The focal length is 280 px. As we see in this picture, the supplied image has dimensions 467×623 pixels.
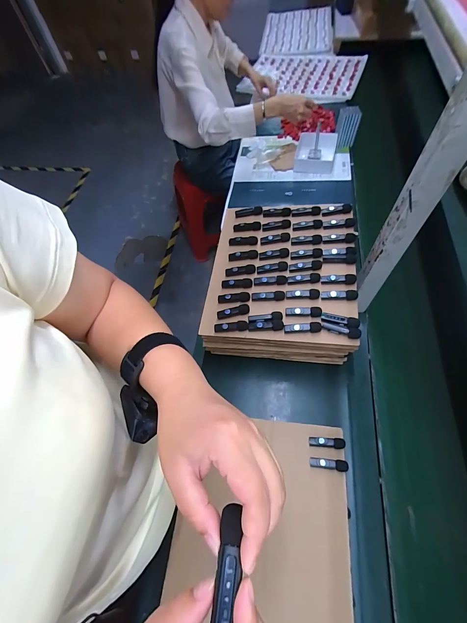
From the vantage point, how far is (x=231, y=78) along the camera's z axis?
1.209 m

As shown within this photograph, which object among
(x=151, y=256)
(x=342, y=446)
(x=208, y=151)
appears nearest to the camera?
(x=342, y=446)

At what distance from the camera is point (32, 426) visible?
7.31 inches

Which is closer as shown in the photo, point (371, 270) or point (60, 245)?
point (60, 245)

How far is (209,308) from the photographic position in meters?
0.581

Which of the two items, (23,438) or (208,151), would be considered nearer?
(23,438)

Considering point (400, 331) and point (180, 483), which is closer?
point (180, 483)

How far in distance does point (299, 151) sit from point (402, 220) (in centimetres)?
65.9

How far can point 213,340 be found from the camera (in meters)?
0.588

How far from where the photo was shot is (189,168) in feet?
4.247

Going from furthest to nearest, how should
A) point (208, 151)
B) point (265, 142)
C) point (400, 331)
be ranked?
point (208, 151), point (265, 142), point (400, 331)

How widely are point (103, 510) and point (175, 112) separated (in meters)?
1.256

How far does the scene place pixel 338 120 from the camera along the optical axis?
3.036 feet

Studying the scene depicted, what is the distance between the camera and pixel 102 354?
0.332 metres

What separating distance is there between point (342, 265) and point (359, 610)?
0.586m

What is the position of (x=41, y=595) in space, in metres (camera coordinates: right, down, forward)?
(-0.123, 0.183, 0.181)

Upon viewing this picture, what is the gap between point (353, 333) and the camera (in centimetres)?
49.1

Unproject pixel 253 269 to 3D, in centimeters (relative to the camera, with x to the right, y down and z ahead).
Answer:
(4.2, -9.1, 60.3)

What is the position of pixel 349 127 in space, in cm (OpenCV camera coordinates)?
(38.8, -61.4, 94.3)

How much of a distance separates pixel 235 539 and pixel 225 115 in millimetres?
1005

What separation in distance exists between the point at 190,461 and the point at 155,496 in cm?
19.5

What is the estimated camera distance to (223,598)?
165mm

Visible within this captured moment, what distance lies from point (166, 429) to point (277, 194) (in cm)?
88.5
